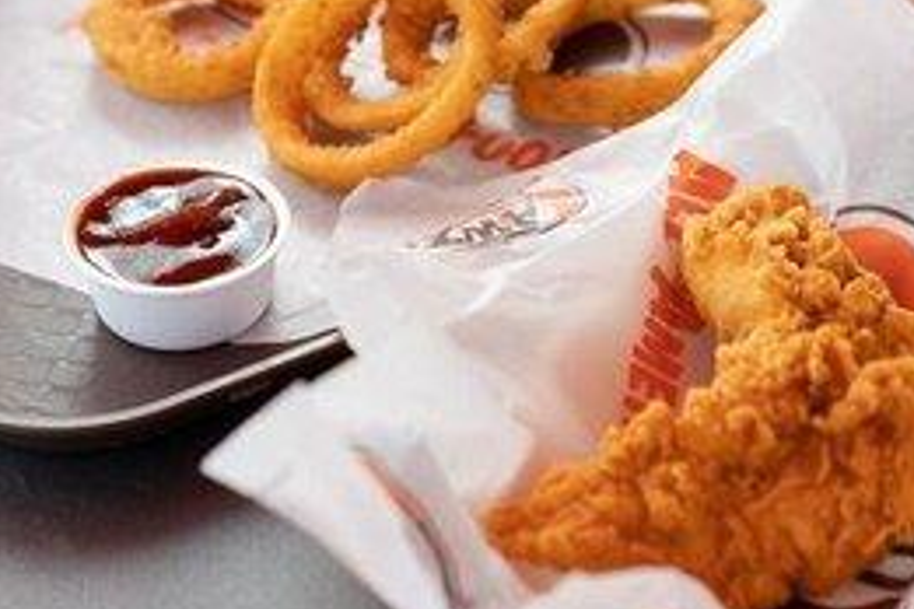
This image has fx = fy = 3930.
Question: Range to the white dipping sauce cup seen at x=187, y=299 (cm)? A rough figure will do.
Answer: 98

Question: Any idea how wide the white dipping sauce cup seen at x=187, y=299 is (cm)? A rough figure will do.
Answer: 5

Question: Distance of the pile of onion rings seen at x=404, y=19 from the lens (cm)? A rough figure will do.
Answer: 112

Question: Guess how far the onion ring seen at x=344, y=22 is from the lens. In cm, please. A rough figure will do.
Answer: 111

